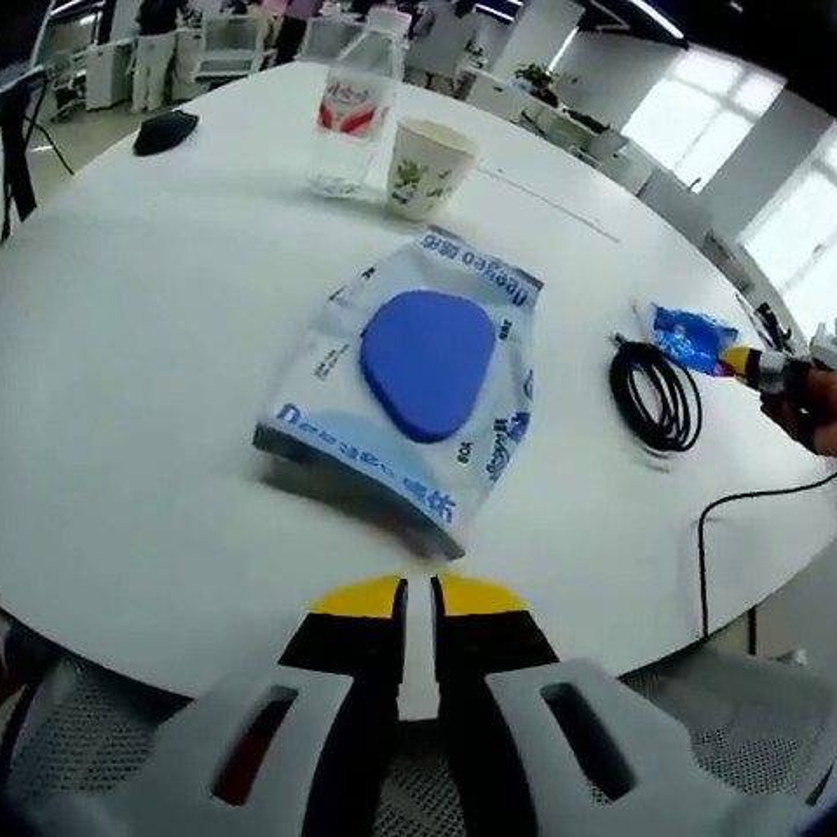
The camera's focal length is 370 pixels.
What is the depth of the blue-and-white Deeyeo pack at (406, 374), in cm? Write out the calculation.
Physical span ~ 13.3 cm
Edge pixels: (313, 324), (524, 437)
Span in pixels = sqrt((524 - 313)**2 + (437 - 324)**2) = 239 px
Distance from the camera = focal length * physical span / span in pixels = 370 * 13.3 / 239 = 20.6 cm
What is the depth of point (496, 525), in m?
0.183
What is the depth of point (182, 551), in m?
0.125
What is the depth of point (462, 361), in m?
0.213
